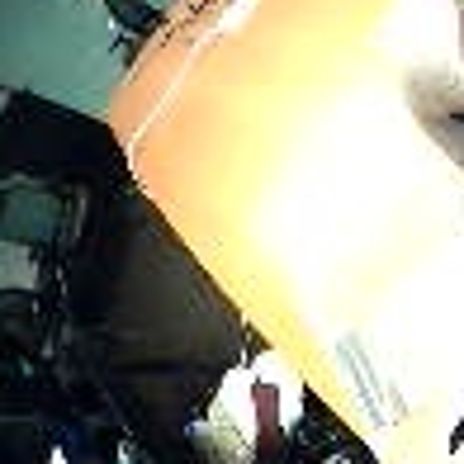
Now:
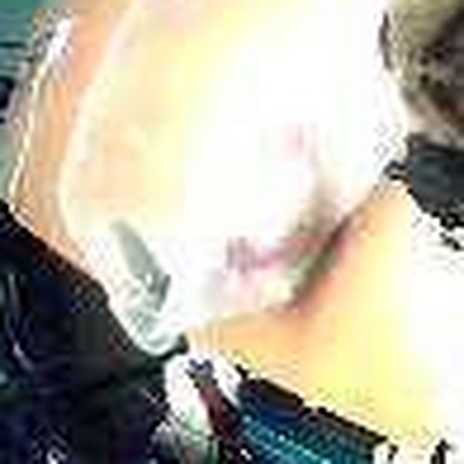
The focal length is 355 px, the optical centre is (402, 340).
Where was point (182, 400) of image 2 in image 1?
[236, 408]
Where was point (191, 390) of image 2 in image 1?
[249, 404]
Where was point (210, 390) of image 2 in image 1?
[269, 412]
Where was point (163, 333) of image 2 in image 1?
out of view
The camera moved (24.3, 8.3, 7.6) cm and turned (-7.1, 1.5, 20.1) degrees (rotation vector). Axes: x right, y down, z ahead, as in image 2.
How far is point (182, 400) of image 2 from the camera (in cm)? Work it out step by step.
Match in image 1: (236, 408)
Lens distortion: too large to triangulate
Depth ≈ 114.7 cm
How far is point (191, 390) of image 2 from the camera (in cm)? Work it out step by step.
Match in image 1: (249, 404)
Lens distortion: too large to triangulate
Depth ≈ 111.1 cm
